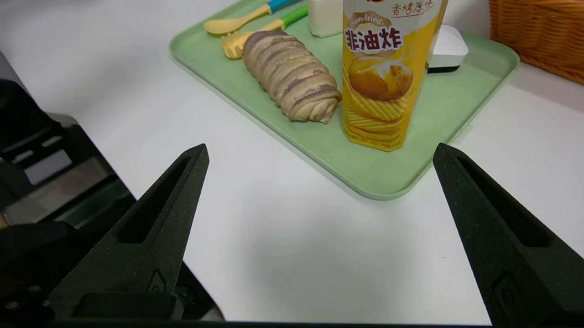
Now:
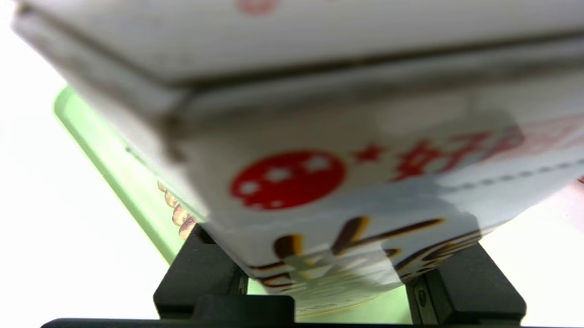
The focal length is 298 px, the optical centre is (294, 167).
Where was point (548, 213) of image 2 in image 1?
[540, 93]
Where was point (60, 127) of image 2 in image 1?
[168, 60]
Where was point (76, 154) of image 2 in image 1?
[183, 74]
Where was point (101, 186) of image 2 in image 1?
[205, 91]
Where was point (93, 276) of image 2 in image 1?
[211, 138]
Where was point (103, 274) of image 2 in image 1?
[218, 137]
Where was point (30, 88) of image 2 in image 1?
[140, 39]
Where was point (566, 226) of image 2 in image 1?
[554, 99]
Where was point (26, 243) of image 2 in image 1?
[159, 123]
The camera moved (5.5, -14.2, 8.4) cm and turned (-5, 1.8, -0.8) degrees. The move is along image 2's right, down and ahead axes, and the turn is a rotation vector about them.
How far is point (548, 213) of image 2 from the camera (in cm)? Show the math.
Match in image 1: (540, 93)
Lens distortion: small
Corrected for the turn = (540, 93) rotated by (5, -1.8, 0.8) degrees = (532, 70)
Parallax in y = 70 − 213 = -143 px
Pixels from centre = 70 − 167 = -97 px
Depth = (focal length × move down − pixels from centre × move ahead) ÷ parallax = (298 × (-14.2) − (-97) × 8.4) ÷ (-143) = (-4231.6 − (-814.8)) ÷ (-143) = -3416.8 ÷ (-143) = 23.9 cm
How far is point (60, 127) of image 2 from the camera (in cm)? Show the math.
Match in image 1: (168, 60)
Lens distortion: small
Corrected for the turn = (168, 60) rotated by (5, -1.8, 0.8) degrees = (154, 26)
Parallax in y = 26 − 127 = -101 px
Pixels from centre = 26 − 167 = -141 px
Depth = (focal length × move down − pixels from centre × move ahead) ÷ parallax = (298 × (-14.2) − (-141) × 8.4) ÷ (-101) = (-4231.6 − (-1184.4)) ÷ (-101) = -3047.2 ÷ (-101) = 30.2 cm
